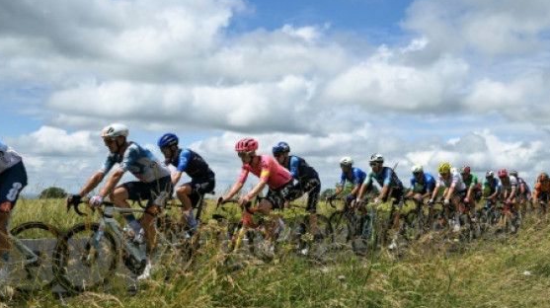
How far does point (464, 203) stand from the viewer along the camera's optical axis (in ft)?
50.9

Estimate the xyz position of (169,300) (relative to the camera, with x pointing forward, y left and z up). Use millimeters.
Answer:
(4393, 730, -1024)

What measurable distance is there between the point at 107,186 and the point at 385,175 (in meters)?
6.68

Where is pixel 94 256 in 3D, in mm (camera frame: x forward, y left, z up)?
(4880, 1380, -785)

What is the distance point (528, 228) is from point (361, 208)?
115 inches

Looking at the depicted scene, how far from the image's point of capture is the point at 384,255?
246 inches

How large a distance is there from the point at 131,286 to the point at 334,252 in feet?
6.84

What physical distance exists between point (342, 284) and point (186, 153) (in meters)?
4.52

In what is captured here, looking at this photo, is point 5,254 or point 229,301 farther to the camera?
point 5,254

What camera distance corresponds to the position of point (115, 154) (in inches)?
312

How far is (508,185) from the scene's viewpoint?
17.5 m

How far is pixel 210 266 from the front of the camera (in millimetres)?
4657

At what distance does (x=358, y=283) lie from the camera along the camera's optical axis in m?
5.19

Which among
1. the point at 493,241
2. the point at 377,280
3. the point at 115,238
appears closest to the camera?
the point at 377,280

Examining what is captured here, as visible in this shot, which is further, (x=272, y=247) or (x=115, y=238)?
(x=115, y=238)

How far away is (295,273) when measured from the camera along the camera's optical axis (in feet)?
17.3

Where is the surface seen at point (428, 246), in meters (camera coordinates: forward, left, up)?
(7.23, -1.84, -1.11)

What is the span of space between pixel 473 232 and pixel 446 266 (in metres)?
4.68

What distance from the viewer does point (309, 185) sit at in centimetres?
952

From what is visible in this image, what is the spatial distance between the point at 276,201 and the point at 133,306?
3.89 m

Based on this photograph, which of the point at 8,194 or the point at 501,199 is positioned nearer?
the point at 8,194

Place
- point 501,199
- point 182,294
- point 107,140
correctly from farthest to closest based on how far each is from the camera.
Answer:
1. point 501,199
2. point 107,140
3. point 182,294

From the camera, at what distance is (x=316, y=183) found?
1004 centimetres
